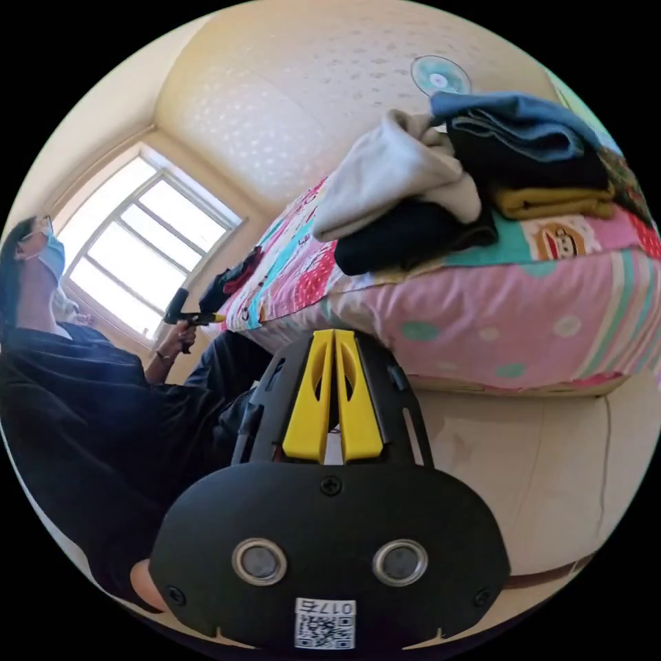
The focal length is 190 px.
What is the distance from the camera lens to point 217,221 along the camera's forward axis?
1663 millimetres

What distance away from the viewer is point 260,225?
1817 millimetres

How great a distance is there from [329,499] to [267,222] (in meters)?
2.35

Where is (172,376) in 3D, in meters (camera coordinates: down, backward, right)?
(0.339, -1.333, -1.383)

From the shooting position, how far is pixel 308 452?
0.06 metres

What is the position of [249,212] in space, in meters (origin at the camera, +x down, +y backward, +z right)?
(-1.368, -1.736, -0.877)

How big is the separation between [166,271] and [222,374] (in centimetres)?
160.8

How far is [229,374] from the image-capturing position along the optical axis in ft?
2.08

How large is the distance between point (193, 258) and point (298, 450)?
218.7cm

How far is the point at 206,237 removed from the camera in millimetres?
1637

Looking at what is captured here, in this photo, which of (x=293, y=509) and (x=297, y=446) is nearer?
(x=293, y=509)

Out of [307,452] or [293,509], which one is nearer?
[293,509]

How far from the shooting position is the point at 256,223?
70.49 inches

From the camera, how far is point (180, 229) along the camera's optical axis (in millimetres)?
1435

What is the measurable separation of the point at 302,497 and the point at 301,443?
2.1cm

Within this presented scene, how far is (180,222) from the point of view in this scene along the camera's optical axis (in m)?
1.43

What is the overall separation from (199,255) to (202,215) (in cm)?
48.6

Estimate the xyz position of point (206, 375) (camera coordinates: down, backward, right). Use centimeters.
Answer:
(12.9, -56.8, -41.7)

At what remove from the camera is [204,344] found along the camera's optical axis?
153.8cm
